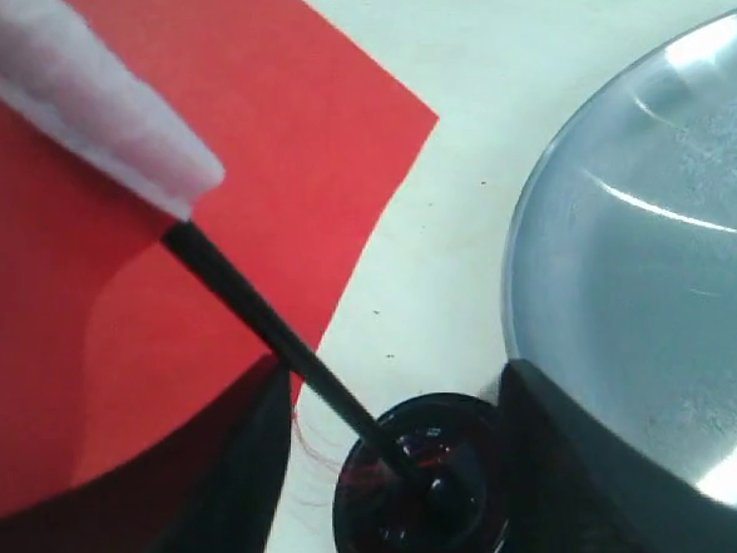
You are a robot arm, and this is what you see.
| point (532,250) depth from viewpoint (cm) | 21.9 |
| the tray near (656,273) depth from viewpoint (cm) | 21.0 |
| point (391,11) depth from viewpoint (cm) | 39.7 |
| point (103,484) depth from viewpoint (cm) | 7.2 |
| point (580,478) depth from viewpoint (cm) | 7.7 |
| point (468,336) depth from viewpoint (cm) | 22.6 |
